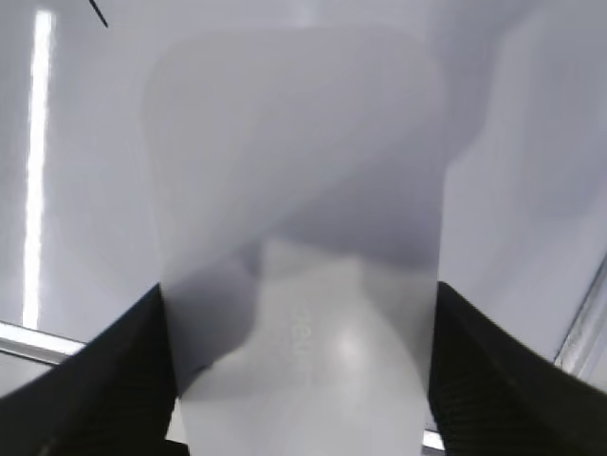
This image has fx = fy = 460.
Question: What's the camera depth reading for the spot at 262,198 in inches?
Answer: It's about 3.8 inches away.

Question: Work out how far the spot at 276,324 is from the camera's viewpoint. Measure in inches.
Answer: Close to 4.1 inches.

Question: which one closer to camera, the spot at 336,58 or the spot at 556,313?
Answer: The closer one is the spot at 336,58.

Question: Which has the larger depth value, the spot at 8,216 or the spot at 246,360?
Answer: The spot at 8,216 is the farther one.

Question: What's the spatial distance between the spot at 336,58 and the spot at 246,360 in inches?
Answer: ~2.7 inches

Question: Tell me if the spot at 232,19 is beyond 20 inches from the camera. Write 1 for yes and 0 for no.
Answer: 0

Question: How far is it from the spot at 262,198 over to the spot at 8,216 in inches?
Answer: The distance is about 7.9 inches.

